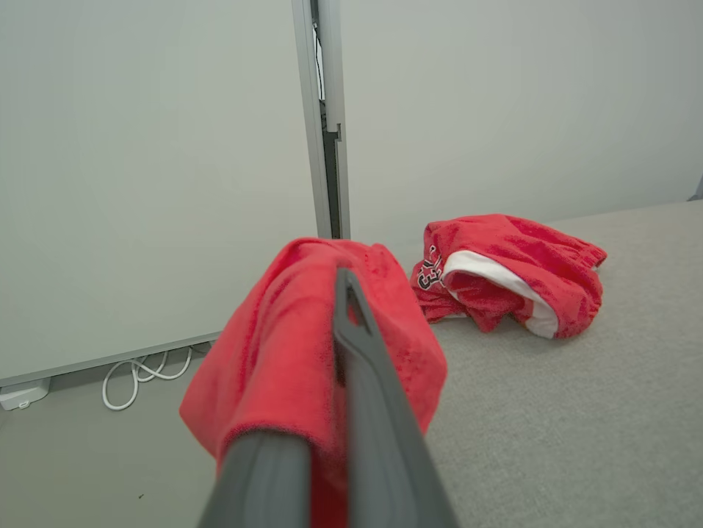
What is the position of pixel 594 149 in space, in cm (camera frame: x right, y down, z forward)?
(57.6, -27.1, 86.2)

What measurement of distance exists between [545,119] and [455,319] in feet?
2.11

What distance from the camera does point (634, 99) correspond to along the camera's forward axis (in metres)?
0.82

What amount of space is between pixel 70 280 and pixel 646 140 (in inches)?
52.66

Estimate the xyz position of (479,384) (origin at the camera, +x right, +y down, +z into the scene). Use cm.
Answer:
(10.2, 9.7, 29.4)

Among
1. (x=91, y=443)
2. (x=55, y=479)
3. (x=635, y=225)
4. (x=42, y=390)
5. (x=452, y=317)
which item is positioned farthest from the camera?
(x=42, y=390)

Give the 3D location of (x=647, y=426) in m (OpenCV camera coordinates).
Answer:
(0.206, 0.113, 0.250)

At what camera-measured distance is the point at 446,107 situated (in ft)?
2.34

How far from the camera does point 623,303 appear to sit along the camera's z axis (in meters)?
0.36

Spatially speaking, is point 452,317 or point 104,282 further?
point 104,282

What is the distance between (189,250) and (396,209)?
443 millimetres

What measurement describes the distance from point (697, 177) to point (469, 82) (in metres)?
0.81

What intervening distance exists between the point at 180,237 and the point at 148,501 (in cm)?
46.0

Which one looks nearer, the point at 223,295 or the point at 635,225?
the point at 635,225

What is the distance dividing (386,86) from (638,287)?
0.51 meters

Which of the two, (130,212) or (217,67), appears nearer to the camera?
(217,67)

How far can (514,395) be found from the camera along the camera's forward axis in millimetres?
282

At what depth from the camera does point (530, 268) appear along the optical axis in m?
0.30

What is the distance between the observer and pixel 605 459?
23.4 cm

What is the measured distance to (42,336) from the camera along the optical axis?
2.271 feet

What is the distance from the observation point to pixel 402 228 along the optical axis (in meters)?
0.82

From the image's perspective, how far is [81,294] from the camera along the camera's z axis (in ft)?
2.22

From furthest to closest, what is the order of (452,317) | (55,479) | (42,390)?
(42,390), (55,479), (452,317)
